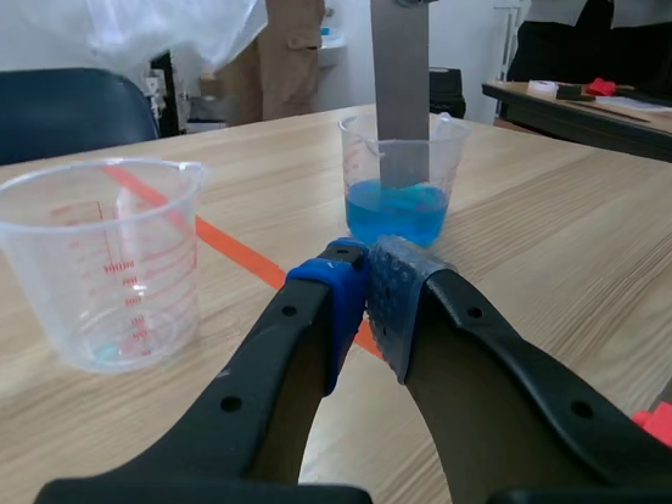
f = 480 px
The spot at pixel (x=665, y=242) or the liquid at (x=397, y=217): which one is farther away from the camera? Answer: the spot at pixel (x=665, y=242)
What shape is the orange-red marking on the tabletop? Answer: A long, straight strip
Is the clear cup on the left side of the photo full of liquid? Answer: No, the cup on the left is nearly empty.
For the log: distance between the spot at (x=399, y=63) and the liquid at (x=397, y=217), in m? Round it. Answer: 0.11m
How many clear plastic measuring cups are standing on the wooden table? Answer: There are two clear plastic measuring cups on the table.
